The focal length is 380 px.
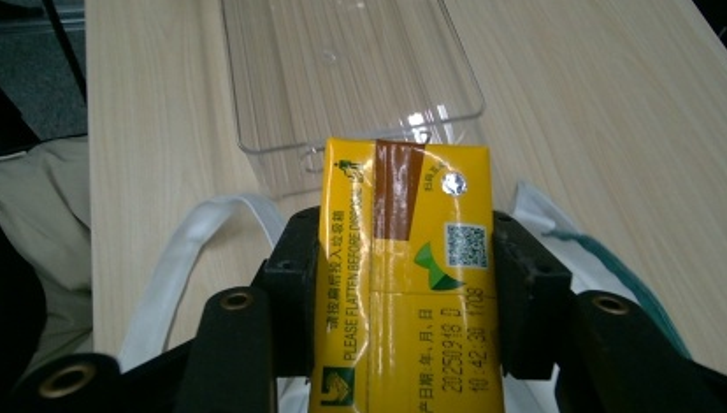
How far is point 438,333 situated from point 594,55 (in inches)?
16.02

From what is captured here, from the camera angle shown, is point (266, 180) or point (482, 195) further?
point (266, 180)

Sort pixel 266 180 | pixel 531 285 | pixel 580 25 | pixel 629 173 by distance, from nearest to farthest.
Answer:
1. pixel 531 285
2. pixel 266 180
3. pixel 629 173
4. pixel 580 25

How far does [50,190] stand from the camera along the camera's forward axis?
1.237ft

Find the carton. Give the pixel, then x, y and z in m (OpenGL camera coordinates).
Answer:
(404, 268), at (0.008, -0.011, -0.071)

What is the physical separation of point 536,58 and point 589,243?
0.717ft

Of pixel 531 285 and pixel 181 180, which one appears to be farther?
pixel 181 180

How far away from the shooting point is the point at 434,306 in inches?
2.72

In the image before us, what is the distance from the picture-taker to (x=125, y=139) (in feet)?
0.99

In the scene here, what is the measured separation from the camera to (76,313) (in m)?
0.38

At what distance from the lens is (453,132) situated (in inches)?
12.79

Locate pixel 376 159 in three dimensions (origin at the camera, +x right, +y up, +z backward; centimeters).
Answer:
(0.3, 1.0, -7.8)

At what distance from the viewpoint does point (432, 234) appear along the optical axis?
73mm

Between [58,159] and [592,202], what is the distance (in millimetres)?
511

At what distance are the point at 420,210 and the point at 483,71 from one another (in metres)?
0.32

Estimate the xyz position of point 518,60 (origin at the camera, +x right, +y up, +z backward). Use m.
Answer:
(0.147, 0.138, -0.362)

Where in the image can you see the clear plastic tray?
[350, 76]

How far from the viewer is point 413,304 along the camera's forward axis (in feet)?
0.23

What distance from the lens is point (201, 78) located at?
32.7 centimetres
